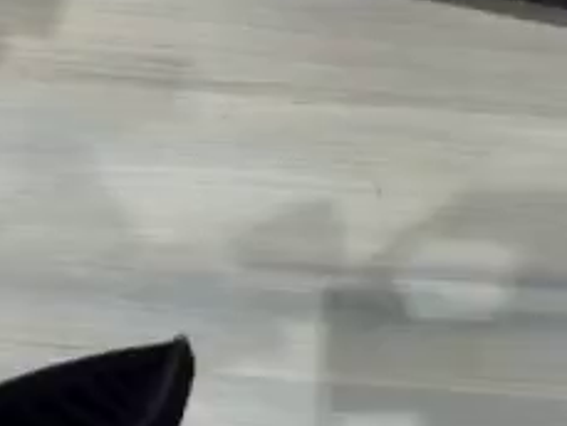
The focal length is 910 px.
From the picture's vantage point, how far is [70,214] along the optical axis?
487 mm

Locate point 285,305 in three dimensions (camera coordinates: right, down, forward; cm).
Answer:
(0.2, 4.9, 47.3)

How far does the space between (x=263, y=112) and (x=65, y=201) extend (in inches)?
4.45

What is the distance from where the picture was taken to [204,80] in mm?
480

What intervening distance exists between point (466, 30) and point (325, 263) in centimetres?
14.0

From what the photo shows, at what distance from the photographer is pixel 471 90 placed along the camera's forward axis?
1.523 ft

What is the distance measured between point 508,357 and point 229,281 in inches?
5.95

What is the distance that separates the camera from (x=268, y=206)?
1.559ft

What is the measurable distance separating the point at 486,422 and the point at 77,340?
21.8cm

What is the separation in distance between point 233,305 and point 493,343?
0.449 ft

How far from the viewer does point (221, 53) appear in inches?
18.88

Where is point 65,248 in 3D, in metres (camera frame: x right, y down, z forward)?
(-0.112, 0.019, 0.487)

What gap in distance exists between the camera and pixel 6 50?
0.493 m

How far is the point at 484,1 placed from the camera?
0.464 metres

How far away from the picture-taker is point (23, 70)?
19.35 inches

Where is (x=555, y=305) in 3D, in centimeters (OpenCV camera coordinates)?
(14.1, 4.8, 45.7)

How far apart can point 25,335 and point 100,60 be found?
14.8 centimetres

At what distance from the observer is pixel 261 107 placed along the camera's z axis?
47.7 centimetres
